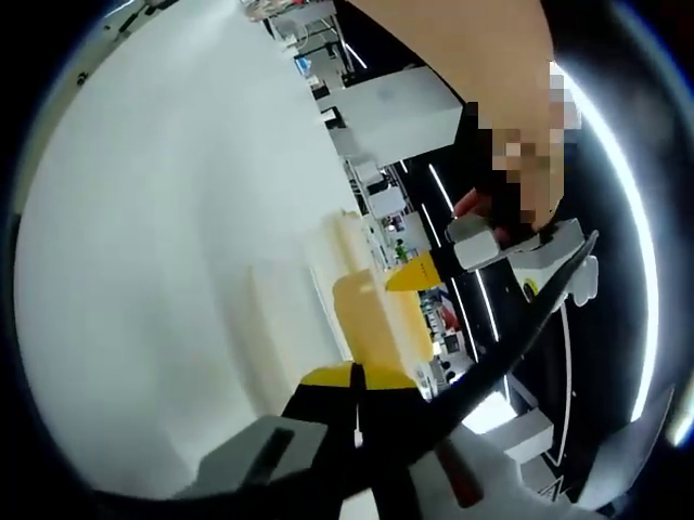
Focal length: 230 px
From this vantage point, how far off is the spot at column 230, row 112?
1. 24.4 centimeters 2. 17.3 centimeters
2. 17.3 centimeters

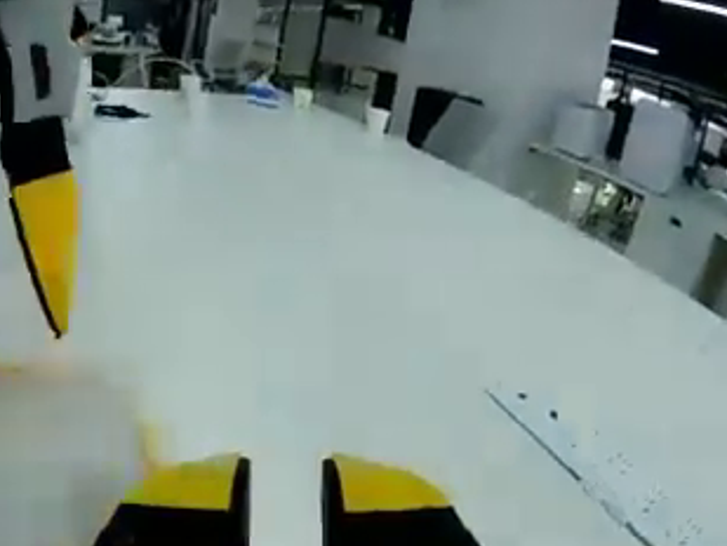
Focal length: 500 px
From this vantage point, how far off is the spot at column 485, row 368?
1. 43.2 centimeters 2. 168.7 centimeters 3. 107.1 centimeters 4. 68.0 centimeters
1. 43.2 centimeters

